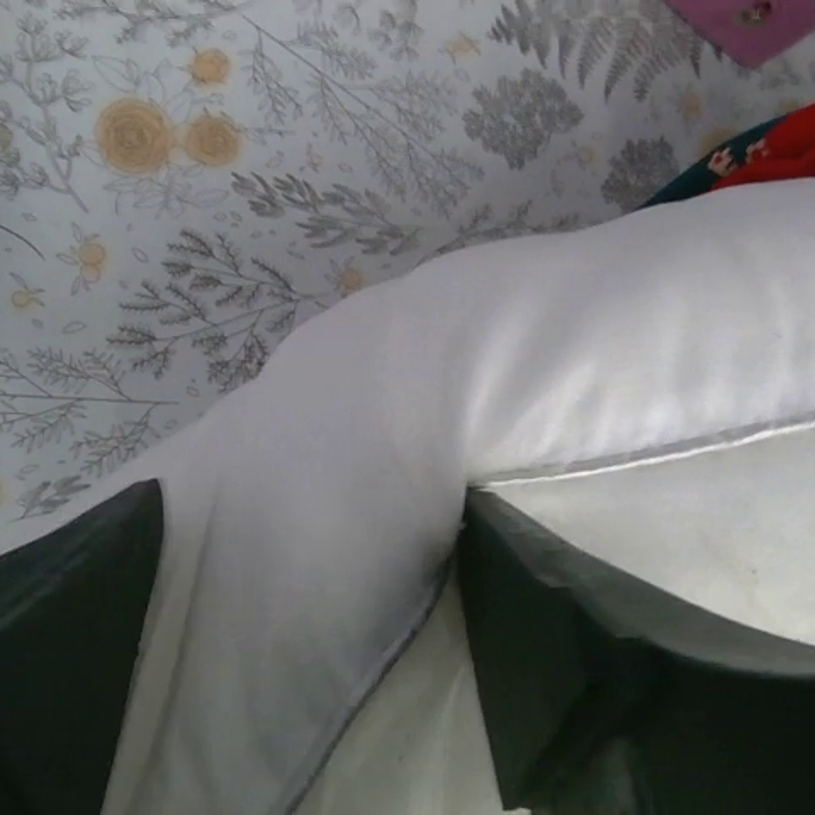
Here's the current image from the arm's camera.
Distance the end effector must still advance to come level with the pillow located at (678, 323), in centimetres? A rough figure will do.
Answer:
4 cm.
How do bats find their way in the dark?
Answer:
Many bats use echolocation, making calls and listening for the echoes.
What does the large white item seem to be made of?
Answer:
Smooth, soft fabric
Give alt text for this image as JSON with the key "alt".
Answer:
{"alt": "Close-up of dark gripper fingers against a puffy white piped cushion on a botanical-print surface"}
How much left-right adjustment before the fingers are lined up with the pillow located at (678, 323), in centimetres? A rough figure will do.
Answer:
Right by 8 cm.
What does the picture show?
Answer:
Two dark gripper fingers are at a large white cushion-like item with piped seams, lying on a surface with a grey and orange plant print.
